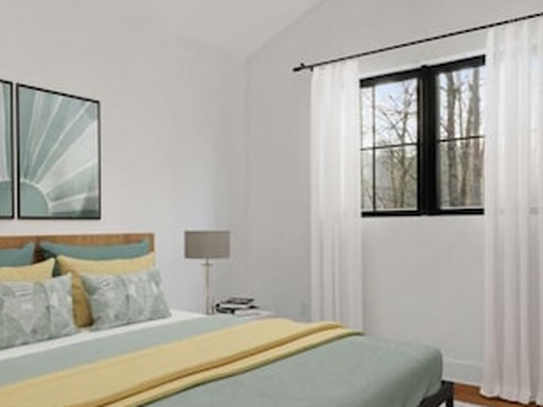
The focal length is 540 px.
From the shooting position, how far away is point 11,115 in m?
3.24

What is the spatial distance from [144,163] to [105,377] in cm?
244

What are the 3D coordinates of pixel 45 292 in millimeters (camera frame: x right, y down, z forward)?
(-1160, 458, 2681)

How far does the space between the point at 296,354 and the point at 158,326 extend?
94 centimetres

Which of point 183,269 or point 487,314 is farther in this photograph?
point 183,269

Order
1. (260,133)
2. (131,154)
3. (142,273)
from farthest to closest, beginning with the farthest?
(260,133)
(131,154)
(142,273)

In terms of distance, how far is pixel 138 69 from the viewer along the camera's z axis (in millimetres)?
4106

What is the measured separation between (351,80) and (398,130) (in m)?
0.54

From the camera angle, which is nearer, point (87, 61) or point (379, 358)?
point (379, 358)

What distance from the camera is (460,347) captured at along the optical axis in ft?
12.9

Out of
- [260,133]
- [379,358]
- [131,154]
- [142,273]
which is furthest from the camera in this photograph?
[260,133]

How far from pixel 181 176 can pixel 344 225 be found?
139 cm

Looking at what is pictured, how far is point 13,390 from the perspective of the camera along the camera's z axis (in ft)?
5.77

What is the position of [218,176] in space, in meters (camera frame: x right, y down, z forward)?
(-0.48, -0.24, 4.84)

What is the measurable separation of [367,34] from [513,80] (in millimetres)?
1239

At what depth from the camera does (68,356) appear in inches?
89.3

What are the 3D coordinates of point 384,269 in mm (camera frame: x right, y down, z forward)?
(878, 525, 4260)

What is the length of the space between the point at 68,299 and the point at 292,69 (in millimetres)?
2898

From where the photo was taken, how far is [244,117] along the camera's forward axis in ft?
16.8

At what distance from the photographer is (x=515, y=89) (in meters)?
3.63

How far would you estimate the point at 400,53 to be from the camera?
13.9ft

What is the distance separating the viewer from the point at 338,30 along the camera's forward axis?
4550mm
